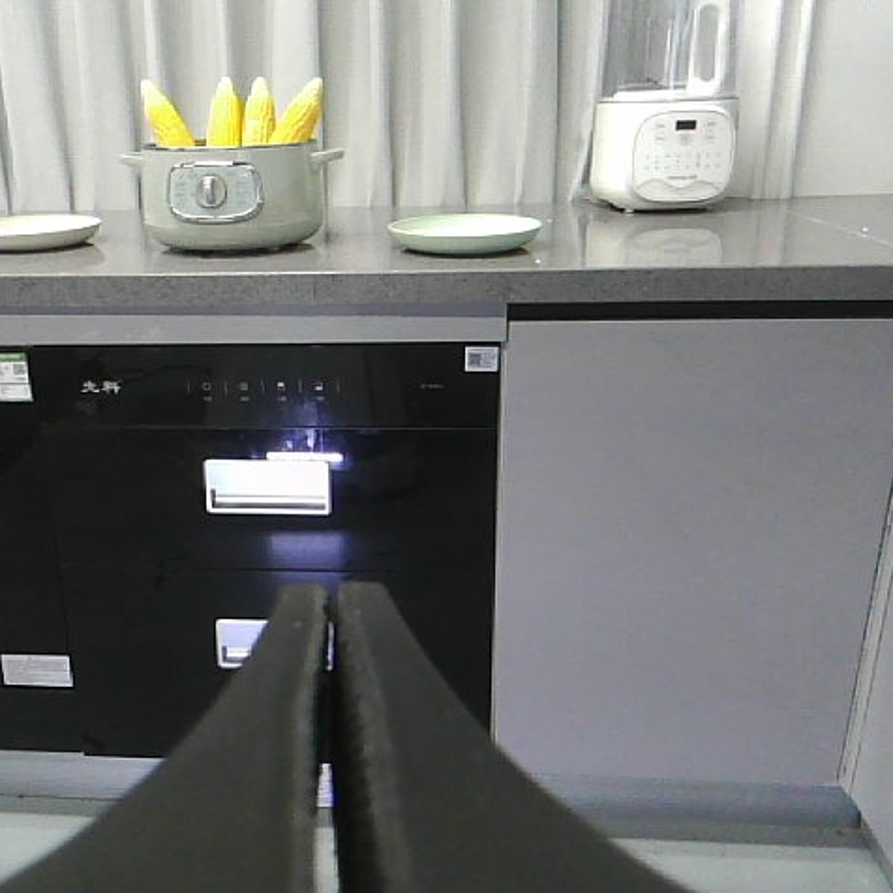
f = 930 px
compared to the corn, the white blender is more to the right in this shot.
Carrying the pot at pixel (211, 197) to the white plate at pixel (44, 229) means a horizontal move to the left in the frame.
